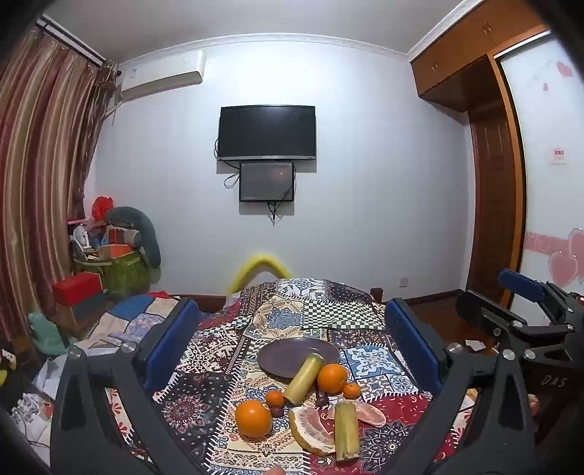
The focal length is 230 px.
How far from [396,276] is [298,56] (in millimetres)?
2171

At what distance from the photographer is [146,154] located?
151.7cm

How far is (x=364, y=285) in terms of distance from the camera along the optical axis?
72.65 inches

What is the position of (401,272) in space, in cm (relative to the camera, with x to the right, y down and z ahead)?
(99.7, 34.0, 186.5)

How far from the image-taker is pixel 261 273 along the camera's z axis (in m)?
1.718

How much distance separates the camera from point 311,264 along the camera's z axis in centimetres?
176.9

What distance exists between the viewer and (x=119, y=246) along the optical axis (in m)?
1.270

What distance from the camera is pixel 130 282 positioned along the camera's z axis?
131.2cm

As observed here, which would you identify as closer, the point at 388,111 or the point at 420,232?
the point at 388,111

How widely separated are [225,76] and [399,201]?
1.846m

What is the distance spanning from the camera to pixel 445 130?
1.701m

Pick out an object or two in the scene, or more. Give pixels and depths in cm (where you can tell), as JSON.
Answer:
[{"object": "wardrobe", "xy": [488, 182]}, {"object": "purple plate", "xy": [288, 350], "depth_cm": 51.9}, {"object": "patchwork cloth", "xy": [322, 315], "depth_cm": 74.4}]

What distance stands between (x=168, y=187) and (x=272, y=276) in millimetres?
1112

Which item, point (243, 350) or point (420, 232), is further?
point (420, 232)

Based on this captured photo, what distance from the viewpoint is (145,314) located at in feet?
2.871

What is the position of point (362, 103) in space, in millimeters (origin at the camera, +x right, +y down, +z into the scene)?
(599, -1120, 1611)

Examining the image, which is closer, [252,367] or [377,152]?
[252,367]

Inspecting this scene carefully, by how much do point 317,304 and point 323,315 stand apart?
0.218ft
